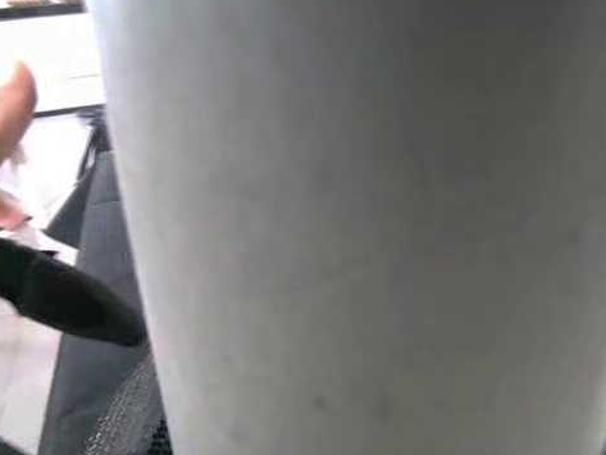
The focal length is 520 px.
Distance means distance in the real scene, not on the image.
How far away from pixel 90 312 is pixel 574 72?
20.6 cm

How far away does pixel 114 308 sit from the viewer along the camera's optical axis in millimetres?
213

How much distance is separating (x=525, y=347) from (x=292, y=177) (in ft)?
0.093

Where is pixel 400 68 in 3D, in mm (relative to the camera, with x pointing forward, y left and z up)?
(40, -8, 12)

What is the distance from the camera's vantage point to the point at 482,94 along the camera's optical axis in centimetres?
4.1

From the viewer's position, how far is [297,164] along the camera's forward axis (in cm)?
4.4

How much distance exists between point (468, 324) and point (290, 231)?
0.019 m

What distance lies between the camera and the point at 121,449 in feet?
0.199

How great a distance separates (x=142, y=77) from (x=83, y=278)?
0.182 m

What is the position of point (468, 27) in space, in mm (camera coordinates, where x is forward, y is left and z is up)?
(39, -12, 15)

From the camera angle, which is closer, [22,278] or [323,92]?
[323,92]

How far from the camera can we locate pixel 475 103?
4.1cm

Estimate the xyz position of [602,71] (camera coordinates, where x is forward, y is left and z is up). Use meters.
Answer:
(0.041, -0.024, 0.012)

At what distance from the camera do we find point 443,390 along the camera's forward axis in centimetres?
5.2

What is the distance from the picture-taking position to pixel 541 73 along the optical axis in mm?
41

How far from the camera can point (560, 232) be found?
46mm

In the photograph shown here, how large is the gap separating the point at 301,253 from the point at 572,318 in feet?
0.089

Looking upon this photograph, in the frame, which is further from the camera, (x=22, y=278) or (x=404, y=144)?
(x=22, y=278)

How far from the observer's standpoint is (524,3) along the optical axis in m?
0.039

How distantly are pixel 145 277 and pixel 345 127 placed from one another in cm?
3.0
